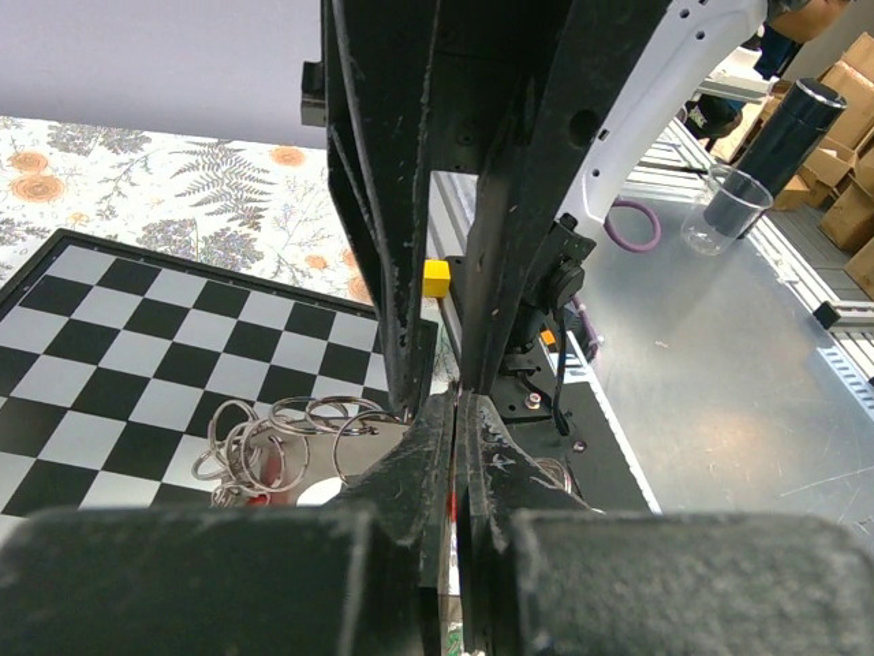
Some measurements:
How far should I advance the hand so its fingertips are level with the chessboard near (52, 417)?
Roughly 112 mm.
For alignment with the chessboard, is a rightward move of the end effector required? True or false?
False.
